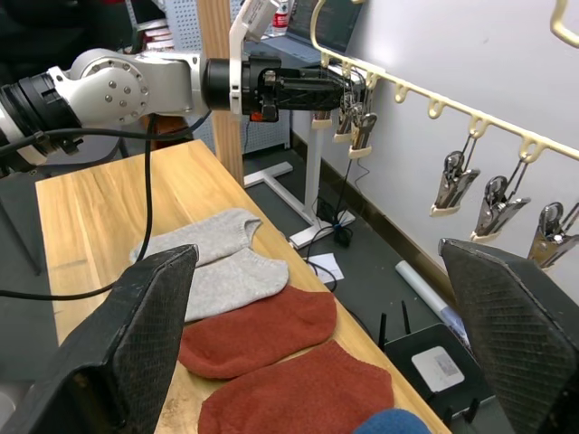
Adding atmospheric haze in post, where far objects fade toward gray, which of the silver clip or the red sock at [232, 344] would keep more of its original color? the silver clip
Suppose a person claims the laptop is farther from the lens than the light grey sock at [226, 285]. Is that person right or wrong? right
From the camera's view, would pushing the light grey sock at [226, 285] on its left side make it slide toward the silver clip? yes
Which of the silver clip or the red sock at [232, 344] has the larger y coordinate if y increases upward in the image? the silver clip
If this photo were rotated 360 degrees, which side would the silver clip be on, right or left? right
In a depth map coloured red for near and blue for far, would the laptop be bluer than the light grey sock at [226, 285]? yes
